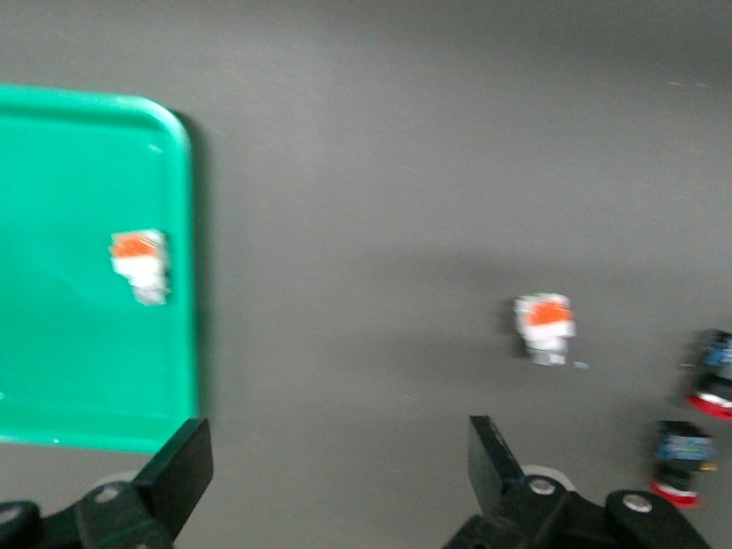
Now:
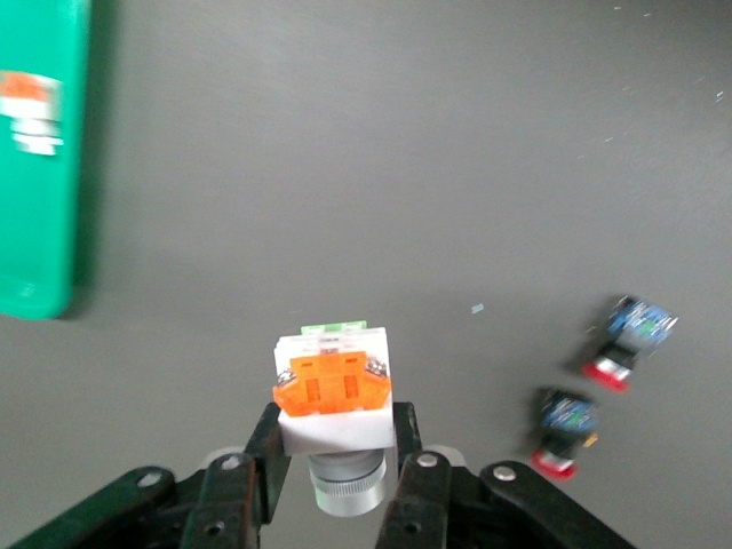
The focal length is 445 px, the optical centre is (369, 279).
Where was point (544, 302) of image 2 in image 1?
[642, 348]
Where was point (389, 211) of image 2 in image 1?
[489, 293]
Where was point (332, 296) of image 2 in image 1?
[445, 378]
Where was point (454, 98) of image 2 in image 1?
[537, 186]
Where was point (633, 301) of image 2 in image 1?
[726, 335]
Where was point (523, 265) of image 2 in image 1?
[618, 320]
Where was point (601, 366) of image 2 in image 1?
[706, 398]
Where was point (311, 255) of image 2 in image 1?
[421, 345]
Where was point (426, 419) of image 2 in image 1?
[546, 470]
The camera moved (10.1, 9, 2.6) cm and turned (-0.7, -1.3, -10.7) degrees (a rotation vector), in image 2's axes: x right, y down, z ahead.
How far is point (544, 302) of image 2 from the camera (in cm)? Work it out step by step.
Same point in image 1: (642, 348)
Lens distortion: small
Corrected for the turn = (642, 348) rotated by (0.7, 1.3, 10.7) degrees = (638, 394)
Parallax in x = 638 − 544 = 94 px
Pixels from centre = 638 − 369 = 269 px
Depth = (focal length × move right − pixels from centre × move ahead) ÷ parallax = (445 × 10.1 − 269 × 2.6) ÷ 94 = (4494.5 − 699.4) ÷ 94 = 3795.1 ÷ 94 = 40.4 cm
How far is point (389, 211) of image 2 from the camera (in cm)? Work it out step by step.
Same point in image 1: (489, 293)
Lens distortion: small
Corrected for the turn = (489, 293) rotated by (0.7, 1.3, 10.7) degrees = (496, 311)
Parallax in x = 496 − 389 = 107 px
Pixels from centre = 496 − 369 = 127 px
Depth = (focal length × move right − pixels from centre × move ahead) ÷ parallax = (445 × 10.1 − 127 × 2.6) ÷ 107 = (4494.5 − 330.2) ÷ 107 = 4164.3 ÷ 107 = 38.9 cm
